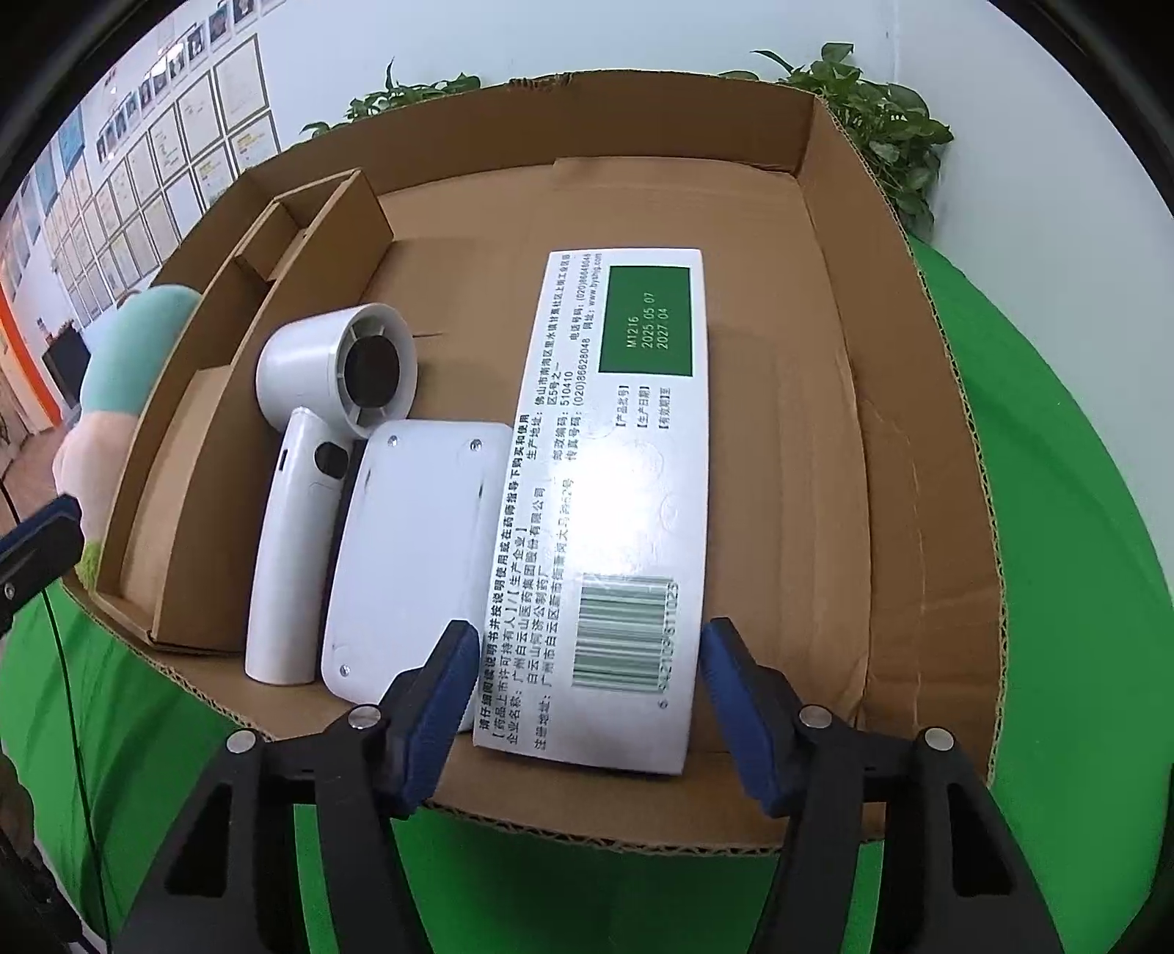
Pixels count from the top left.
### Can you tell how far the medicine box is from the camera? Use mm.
150

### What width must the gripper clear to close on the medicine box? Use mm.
68

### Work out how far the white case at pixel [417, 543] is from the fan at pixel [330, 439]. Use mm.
65

